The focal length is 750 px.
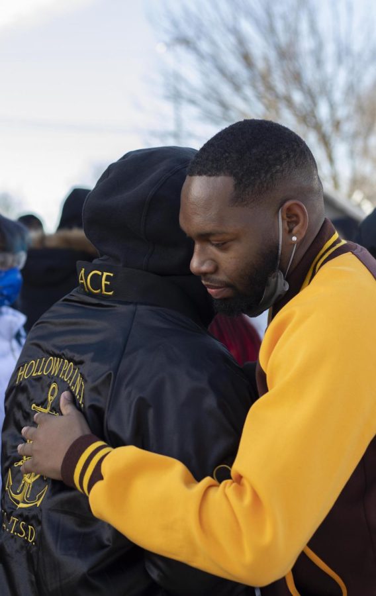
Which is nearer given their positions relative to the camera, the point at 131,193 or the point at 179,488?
the point at 179,488

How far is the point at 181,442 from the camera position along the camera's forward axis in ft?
5.58

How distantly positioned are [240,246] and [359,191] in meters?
20.1

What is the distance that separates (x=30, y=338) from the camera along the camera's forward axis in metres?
2.12

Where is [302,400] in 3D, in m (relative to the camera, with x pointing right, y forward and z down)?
(0.23, 1.51, 0.21)

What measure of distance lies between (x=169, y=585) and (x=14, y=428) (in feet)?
2.07

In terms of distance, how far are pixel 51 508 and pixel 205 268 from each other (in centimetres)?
70

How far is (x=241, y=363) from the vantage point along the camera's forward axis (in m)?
3.36

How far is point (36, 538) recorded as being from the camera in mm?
1851

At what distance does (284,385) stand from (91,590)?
2.23 feet

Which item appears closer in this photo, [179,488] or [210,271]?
[179,488]

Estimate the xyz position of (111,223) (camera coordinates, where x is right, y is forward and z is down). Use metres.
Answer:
(-0.21, 2.01, -0.20)

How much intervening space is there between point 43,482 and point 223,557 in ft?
1.90

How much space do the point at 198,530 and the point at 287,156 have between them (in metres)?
0.93

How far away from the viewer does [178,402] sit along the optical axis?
1.73 m

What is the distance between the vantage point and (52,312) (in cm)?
211

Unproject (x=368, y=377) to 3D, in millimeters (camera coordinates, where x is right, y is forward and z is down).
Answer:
(377, 1556, 167)

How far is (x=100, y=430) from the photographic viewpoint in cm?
183

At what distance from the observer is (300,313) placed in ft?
5.33

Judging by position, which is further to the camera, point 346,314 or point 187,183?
point 187,183

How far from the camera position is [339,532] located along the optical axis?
5.59ft
